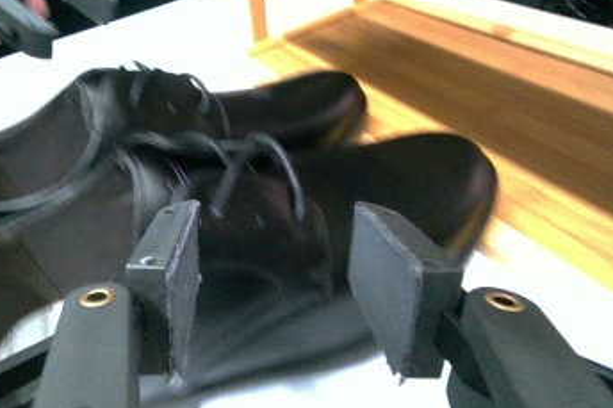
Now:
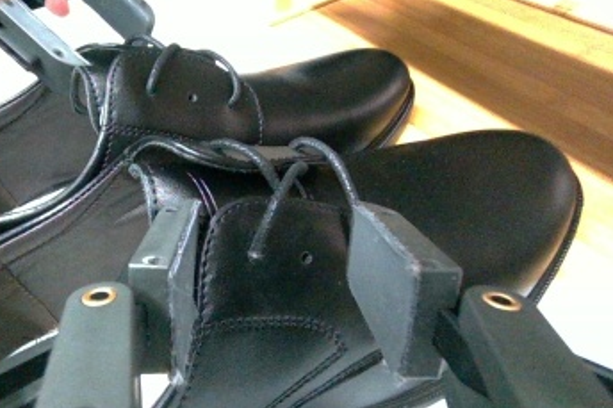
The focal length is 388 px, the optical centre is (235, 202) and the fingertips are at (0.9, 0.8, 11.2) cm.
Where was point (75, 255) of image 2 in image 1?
[74, 230]
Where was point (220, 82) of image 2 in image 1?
[192, 95]
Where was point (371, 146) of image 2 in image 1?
[325, 148]
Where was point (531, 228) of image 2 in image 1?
[453, 210]
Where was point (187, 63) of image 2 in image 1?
[165, 81]
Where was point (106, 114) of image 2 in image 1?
[99, 117]
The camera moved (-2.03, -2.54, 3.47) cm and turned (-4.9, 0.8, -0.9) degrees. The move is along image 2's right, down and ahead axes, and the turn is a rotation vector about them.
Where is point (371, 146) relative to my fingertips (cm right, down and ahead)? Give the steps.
Same point in image 1: (325, 148)
Lens distortion: small
With the camera's turn undone = (325, 148) rotated by (4.9, -0.8, 0.9) degrees = (322, 115)
Parallax in x = 322 - 371 = -49 px
Pixels from centre = 322 - 235 = 87 px
Depth = (focal length × move right - pixels from centre × move ahead) / parallax = (388 × (-2.03) - 87 × 3.47) / (-49) = (-787.64 - 301.89) / (-49) = -1089.53 / (-49) = 22.2 cm
Right of the camera = (x - centre x) × depth / focal length = (371 - 235) × 22.2 / 388 = 7.8 cm
Down from the camera = (y - centre y) × depth / focal length = (146 - 202) × 22.2 / 388 = -3.2 cm
Offset = (right, down, depth) - fingertips = (7.8, -3.2, 22.2) - (0.9, 0.8, 11.2) = (6.9, -4.0, 11.0) cm
Is that point where the fingertips would close? no
